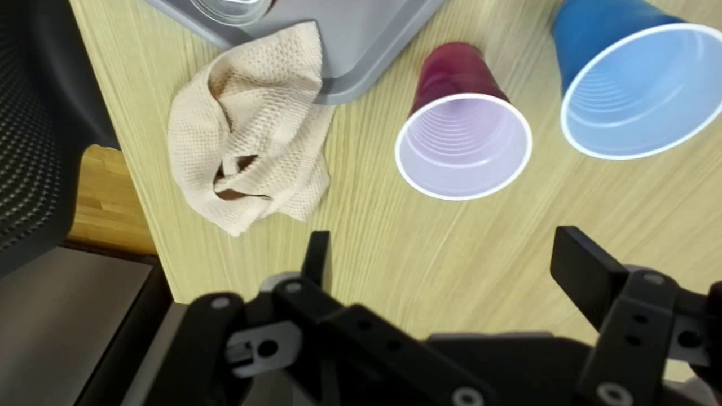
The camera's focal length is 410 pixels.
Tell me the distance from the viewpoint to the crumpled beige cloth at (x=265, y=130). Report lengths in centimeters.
35.7 centimeters
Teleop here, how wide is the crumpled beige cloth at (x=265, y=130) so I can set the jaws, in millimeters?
185 millimeters
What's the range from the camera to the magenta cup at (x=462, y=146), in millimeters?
346 millimeters
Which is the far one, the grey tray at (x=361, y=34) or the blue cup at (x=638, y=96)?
the grey tray
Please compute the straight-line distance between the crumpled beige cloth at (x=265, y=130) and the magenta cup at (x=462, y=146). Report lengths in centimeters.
16.9 centimeters
